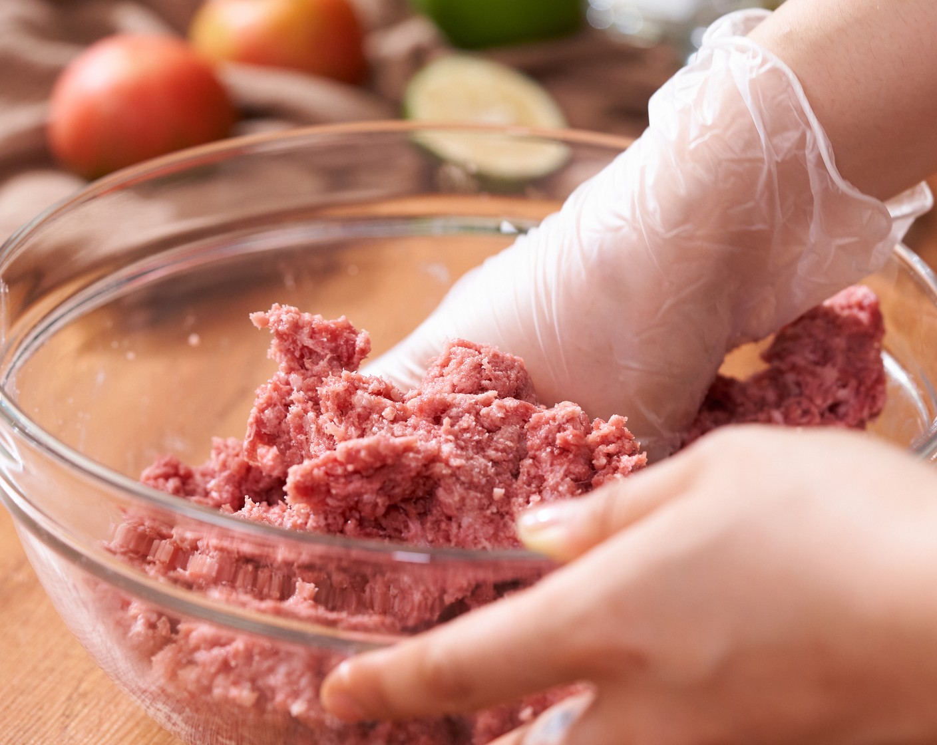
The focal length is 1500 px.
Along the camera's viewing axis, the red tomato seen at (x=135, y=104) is 593 millimeters out.
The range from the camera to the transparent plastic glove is 357 millimeters.
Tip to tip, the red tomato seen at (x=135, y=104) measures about 70 millimeters.
